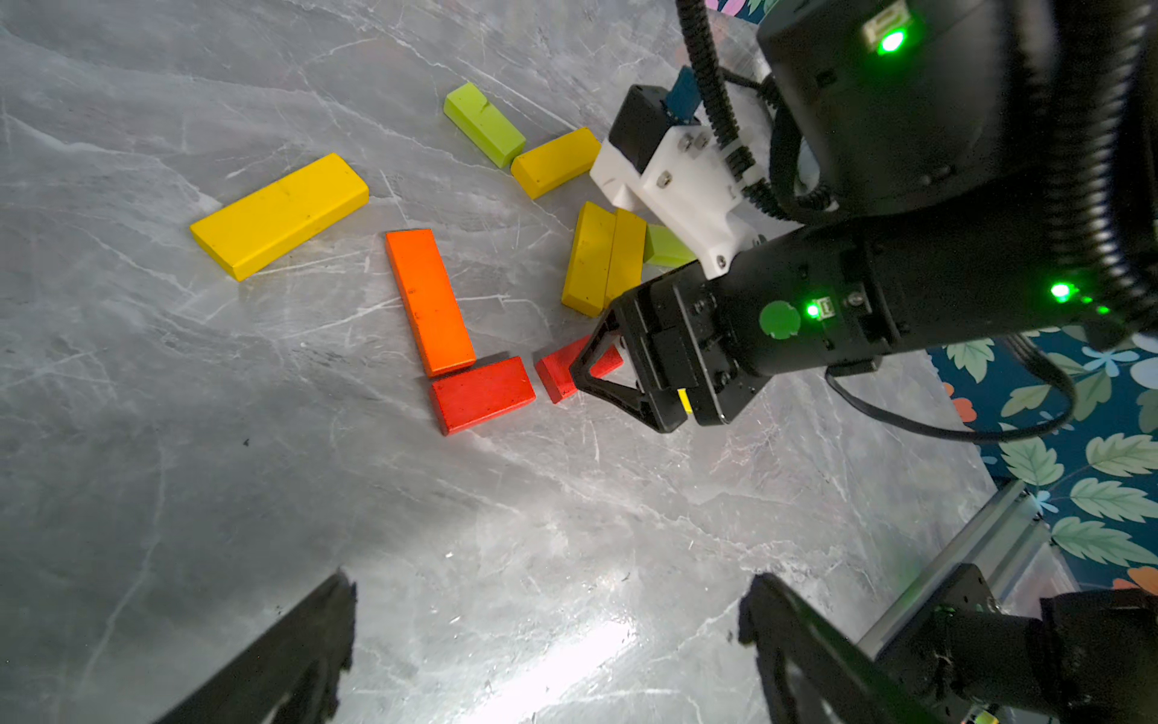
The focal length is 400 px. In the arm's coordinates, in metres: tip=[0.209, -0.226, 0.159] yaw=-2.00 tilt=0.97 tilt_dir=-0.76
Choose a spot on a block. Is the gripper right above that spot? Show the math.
Block: at (556, 373)
Spot straight below the gripper: (441, 575)
Gap right in the picture ≈ 0.059 m
Gap up in the picture ≈ 0.114 m
Picture right, in the arm's axes = (cos(yaw), sin(yaw)) = (cos(-2.00), sin(-2.00)) = (-0.416, -0.909)
Picture up, in the arm's axes = (-sin(yaw), cos(yaw)) = (0.909, -0.416)
Move = gap right * picture right + gap up * picture up = 0.059 * (-0.416, -0.909) + 0.114 * (0.909, -0.416) = (0.079, -0.101) m
Goal = tip + move = (0.209, -0.226) + (0.079, -0.101) = (0.288, -0.327) m
Distance to move = sqrt(0.079^2 + (-0.101)^2) = 0.128 m
Lined up (within 0.02 m)? 0.128 >= 0.02, so no
